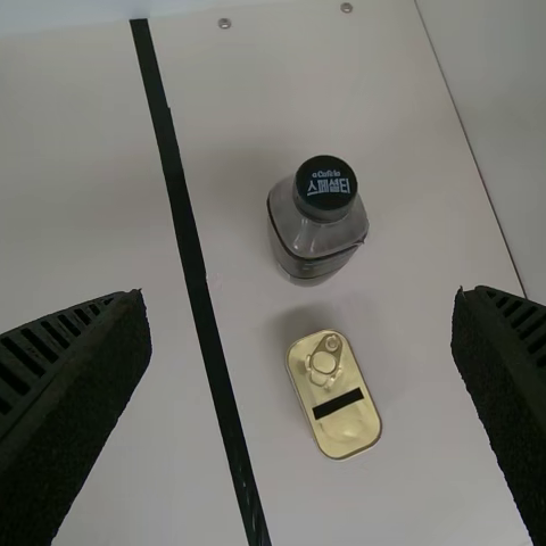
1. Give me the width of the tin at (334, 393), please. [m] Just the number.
0.055
